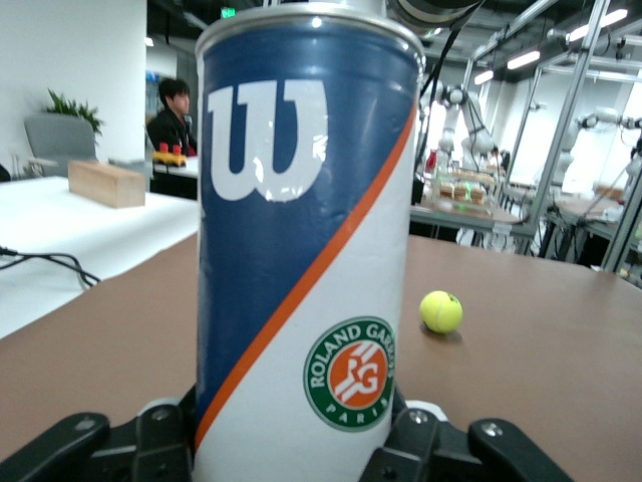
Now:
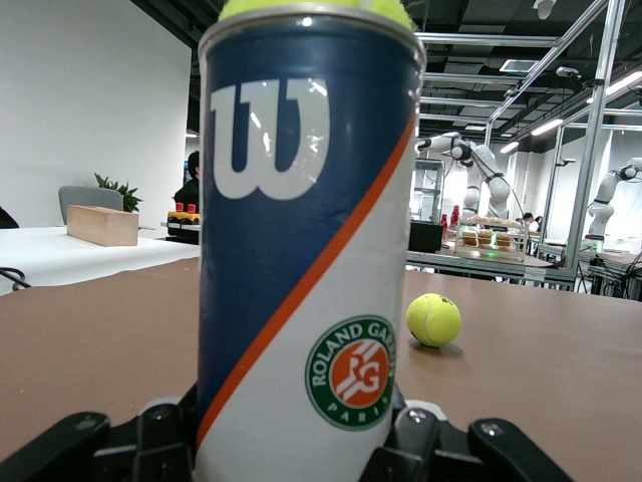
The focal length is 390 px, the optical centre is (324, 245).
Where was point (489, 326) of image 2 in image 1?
[475, 307]
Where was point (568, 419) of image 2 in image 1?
[537, 398]
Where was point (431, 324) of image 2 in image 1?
[441, 318]
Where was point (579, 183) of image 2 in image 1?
[551, 147]
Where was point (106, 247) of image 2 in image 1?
[118, 209]
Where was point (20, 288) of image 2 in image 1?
[88, 279]
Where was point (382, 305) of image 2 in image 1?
moved
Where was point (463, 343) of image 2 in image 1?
[460, 327]
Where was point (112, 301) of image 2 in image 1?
[175, 293]
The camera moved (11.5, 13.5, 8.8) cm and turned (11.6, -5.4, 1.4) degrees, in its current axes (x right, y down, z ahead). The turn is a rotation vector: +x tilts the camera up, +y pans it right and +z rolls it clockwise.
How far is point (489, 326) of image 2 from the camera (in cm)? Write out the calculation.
In image 1: (475, 307)
Lens distortion: small
Without the rotation = (475, 307) rotated by (-11.6, 5.4, -1.4) degrees = (532, 392)
Disparity in y = 392 - 326 = 66 px
Pixels from centre = 392 - 245 = 147 px
Depth = (focal length * move down - pixels from centre * move ahead) / disparity = (390 * 13.5 - 147 * 8.8) / 66 = (5265 - 1293.6) / 66 = 3971.4 / 66 = 60.2 cm
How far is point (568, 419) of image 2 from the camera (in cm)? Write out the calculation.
In image 1: (537, 398)
Lens distortion: small
Without the rotation = (537, 398) rotated by (-11.6, 5.4, -1.4) degrees = (621, 506)
Disparity in y = 506 - 419 = 87 px
Pixels from centre = 506 - 245 = 261 px
Depth = (focal length * move down - pixels from centre * move ahead) / disparity = (390 * 13.5 - 261 * 8.8) / 87 = (5265 - 2296.8) / 87 = 2968.2 / 87 = 34.1 cm
